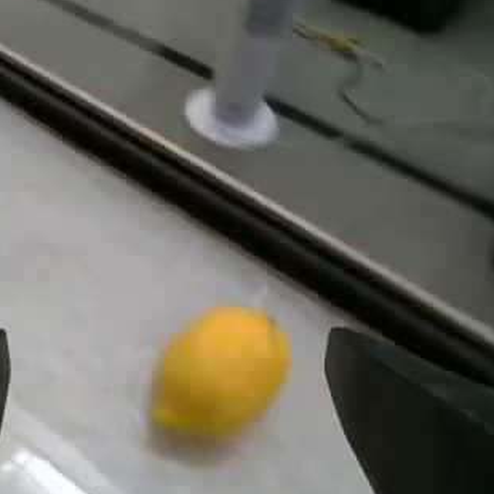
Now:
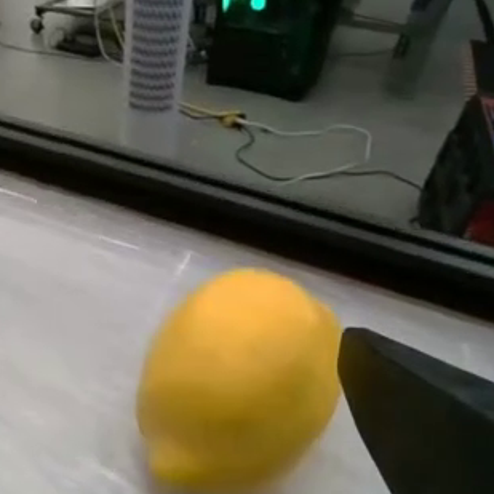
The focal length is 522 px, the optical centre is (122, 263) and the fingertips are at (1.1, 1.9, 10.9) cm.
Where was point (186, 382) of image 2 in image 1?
[182, 377]
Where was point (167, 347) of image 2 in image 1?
[177, 351]
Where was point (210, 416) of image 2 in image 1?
[192, 401]
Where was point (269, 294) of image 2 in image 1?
[245, 330]
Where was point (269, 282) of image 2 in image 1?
[252, 323]
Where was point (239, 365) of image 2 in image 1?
[214, 375]
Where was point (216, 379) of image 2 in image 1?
[199, 381]
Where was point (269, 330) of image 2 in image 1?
[238, 357]
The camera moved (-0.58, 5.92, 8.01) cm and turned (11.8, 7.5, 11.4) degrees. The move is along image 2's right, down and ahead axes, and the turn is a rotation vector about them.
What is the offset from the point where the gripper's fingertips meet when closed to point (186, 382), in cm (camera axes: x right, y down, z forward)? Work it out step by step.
Match in image 1: (182, 377)
Lens distortion: small
Without the rotation = (182, 377) rotated by (-11.8, -7.5, -11.4) degrees = (149, 486)
Disparity in y = 486 - 382 = 104 px
Pixels from centre = 486 - 263 = 223 px
Depth = (focal length · move down - pixels from centre · move ahead) / disparity = (522 · 5.92 - 223 · 8.01) / 104 = (3090.24 - 1786.23) / 104 = 1304.01 / 104 = 12.5 cm
Right of the camera = (x - centre x) · depth / focal length = (186 - 122) · 12.5 / 522 = 1.5 cm
Down from the camera = (y - centre y) · depth / focal length = (382 - 263) · 12.5 / 522 = 2.8 cm
From the fingertips = (right, down, depth) - fingertips = (1.5, 2.8, 12.5) - (1.1, 1.9, 10.9) = (0.4, 0.9, 1.6) cm
Is that point where the fingertips would close? maybe
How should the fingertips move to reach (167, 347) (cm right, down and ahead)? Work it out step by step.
Match in image 1: (177, 351)
Lens distortion: small
Without the rotation = (177, 351) rotated by (-11.8, -7.5, -11.4) degrees = (138, 459)
Disparity in y = 459 - 347 = 112 px
Pixels from centre = 459 - 263 = 196 px
Depth = (focal length · move down - pixels from centre · move ahead) / disparity = (522 · 5.92 - 196 · 8.01) / 112 = (3090.24 - 1569.96) / 112 = 1520.28 / 112 = 13.6 cm
Right of the camera = (x - centre x) · depth / focal length = (167 - 122) · 13.6 / 522 = 1.2 cm
Down from the camera = (y - centre y) · depth / focal length = (347 - 263) · 13.6 / 522 = 2.2 cm
From the fingertips = (right, down, depth) - fingertips = (1.2, 2.2, 13.6) - (1.1, 1.9, 10.9) = (0.1, 0.3, 2.7) cm
Is that point where the fingertips would close? no
